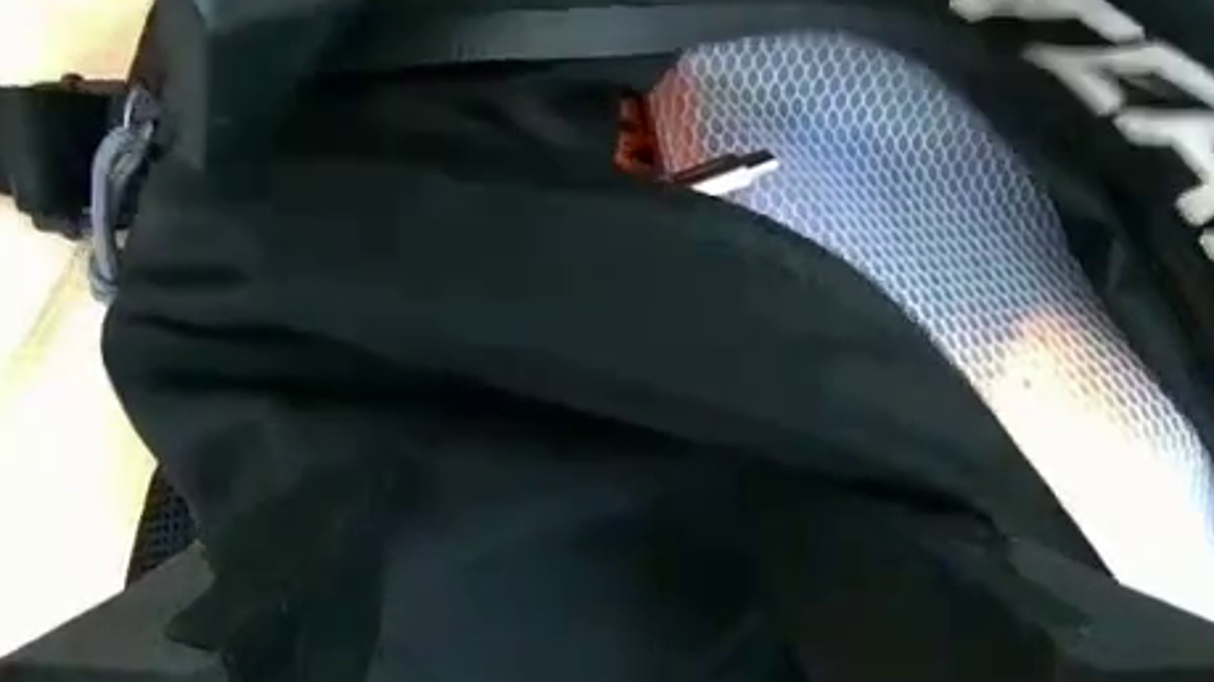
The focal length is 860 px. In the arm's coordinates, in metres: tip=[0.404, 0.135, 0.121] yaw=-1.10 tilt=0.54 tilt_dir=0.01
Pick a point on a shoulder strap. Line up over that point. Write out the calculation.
Shoulder strap: at (11, 138)
Spot straight below the gripper: (411, 440)
Offset right in the image ≈ -0.092 m
Offset up in the image ≈ 0.066 m
Image right, in the arm's axes = (cos(yaw), sin(yaw)) = (cos(-1.10), sin(-1.10)) = (0.454, -0.891)
Image up, in the arm's axes = (-sin(yaw), cos(yaw)) = (0.891, 0.454)
Move = offset right × image right + offset up × image up = -0.092 × (0.454, -0.891) + 0.066 × (0.891, 0.454) = (0.017, 0.112) m
New position = tip + move = (0.404, 0.135) + (0.017, 0.112) = (0.421, 0.247) m
Distance to move = √(0.017² + 0.112²) = 0.113 m
Lined up before the move (within 0.02 m)? 0.113 ≥ 0.02, so no
